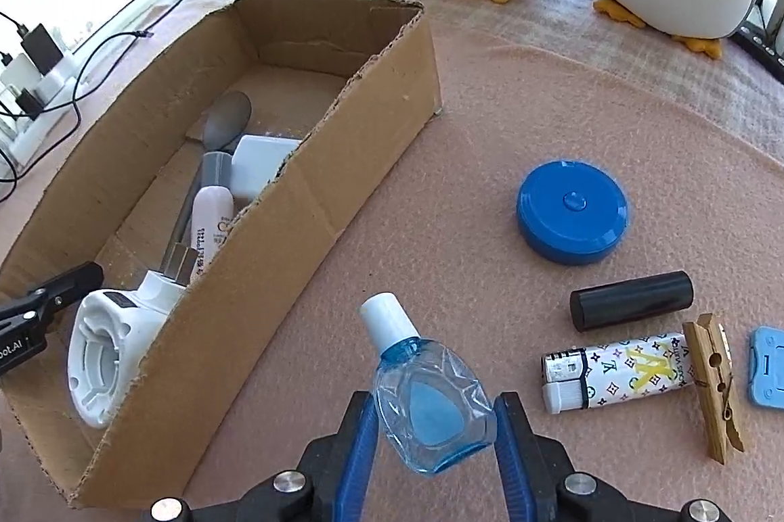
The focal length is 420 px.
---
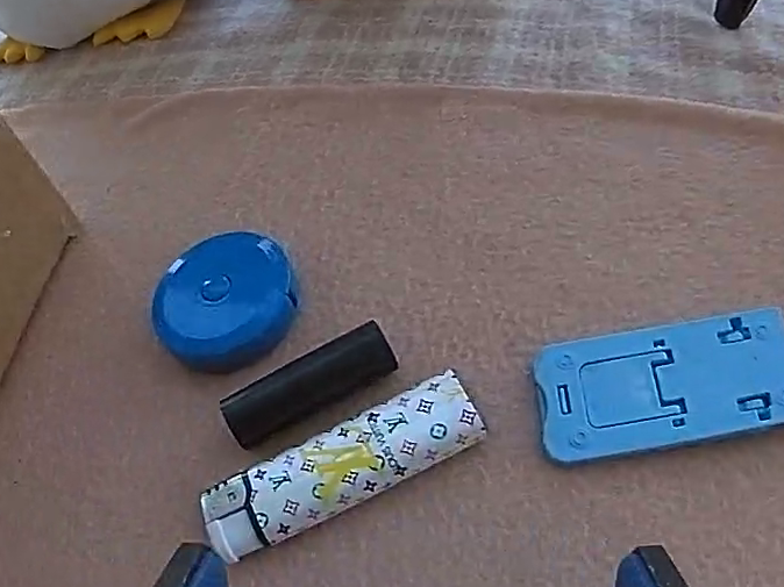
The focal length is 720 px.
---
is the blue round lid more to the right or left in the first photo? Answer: right
